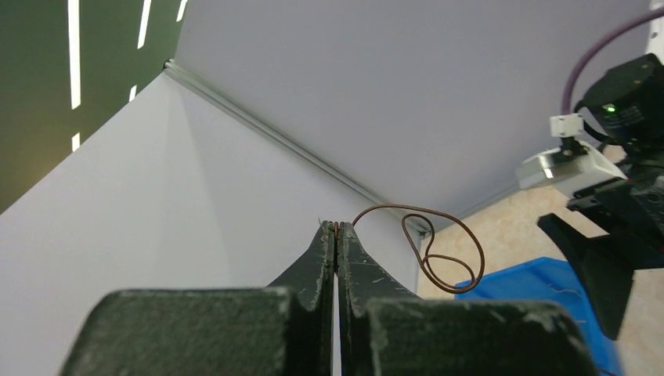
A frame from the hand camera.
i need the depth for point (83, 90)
Around 241.6 centimetres.

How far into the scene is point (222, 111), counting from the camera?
Around 97.1 centimetres.

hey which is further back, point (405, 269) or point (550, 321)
Point (405, 269).

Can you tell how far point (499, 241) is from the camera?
Around 84.7 centimetres.

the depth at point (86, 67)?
Around 236.8 centimetres.

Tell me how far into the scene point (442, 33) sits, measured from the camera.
Around 71.0 centimetres.

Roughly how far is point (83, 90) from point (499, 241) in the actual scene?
Around 286.3 centimetres.

